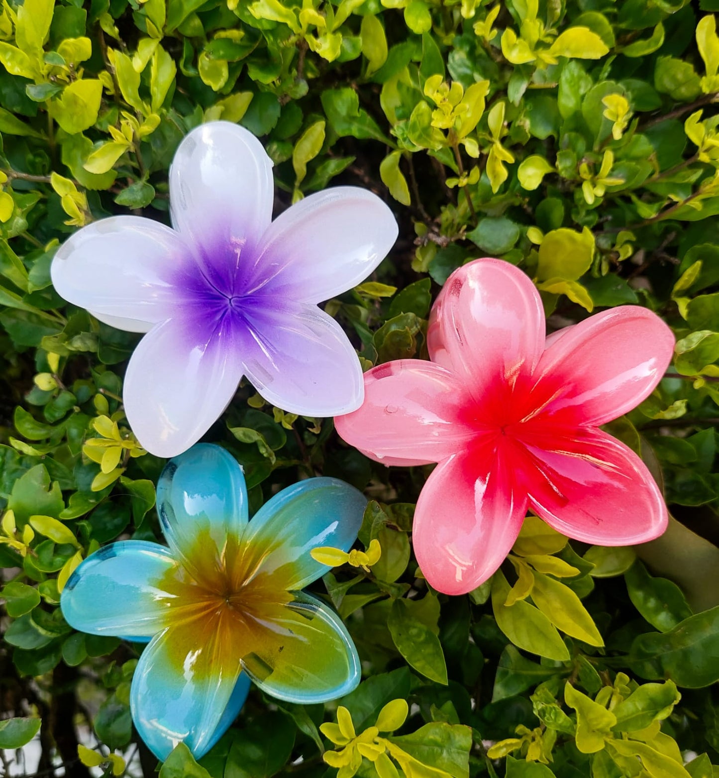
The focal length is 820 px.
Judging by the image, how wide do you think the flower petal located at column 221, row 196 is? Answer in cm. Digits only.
2.4
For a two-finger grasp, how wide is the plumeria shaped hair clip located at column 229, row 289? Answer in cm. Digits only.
7.0
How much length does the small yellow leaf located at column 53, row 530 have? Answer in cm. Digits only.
1.4
